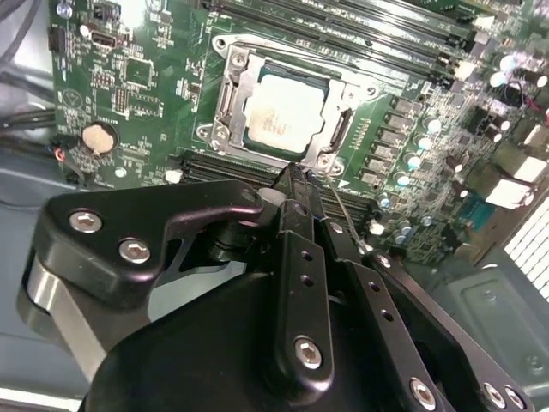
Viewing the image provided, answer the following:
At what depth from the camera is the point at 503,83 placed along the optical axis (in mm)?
202

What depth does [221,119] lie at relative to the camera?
217 millimetres

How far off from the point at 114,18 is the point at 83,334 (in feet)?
0.616

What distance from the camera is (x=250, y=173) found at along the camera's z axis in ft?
0.780

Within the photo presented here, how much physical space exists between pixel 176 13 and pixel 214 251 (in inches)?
5.88

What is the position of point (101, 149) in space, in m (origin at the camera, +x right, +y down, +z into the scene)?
(-0.115, -0.037, 0.227)

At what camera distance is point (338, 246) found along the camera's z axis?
0.364 ft

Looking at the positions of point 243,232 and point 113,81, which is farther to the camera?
point 113,81

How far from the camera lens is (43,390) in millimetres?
127

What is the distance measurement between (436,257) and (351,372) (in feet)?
0.782

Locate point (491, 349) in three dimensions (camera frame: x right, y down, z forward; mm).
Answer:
(121, 81, 187)

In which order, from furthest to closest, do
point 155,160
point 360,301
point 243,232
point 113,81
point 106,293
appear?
point 155,160, point 113,81, point 243,232, point 360,301, point 106,293

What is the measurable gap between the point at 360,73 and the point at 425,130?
58mm

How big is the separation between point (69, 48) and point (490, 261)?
30.1 cm

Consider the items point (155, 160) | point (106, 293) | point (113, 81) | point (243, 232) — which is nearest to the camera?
point (106, 293)

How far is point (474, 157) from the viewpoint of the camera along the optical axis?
0.230 metres

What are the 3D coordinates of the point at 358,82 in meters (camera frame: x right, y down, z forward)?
(0.051, -0.073, 0.204)

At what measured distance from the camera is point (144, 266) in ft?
0.221

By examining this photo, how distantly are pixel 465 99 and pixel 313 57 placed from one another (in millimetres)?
98

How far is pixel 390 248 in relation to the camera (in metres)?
0.275

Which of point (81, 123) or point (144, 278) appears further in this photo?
point (81, 123)

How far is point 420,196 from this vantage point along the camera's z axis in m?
0.248

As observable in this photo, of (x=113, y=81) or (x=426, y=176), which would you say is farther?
(x=426, y=176)
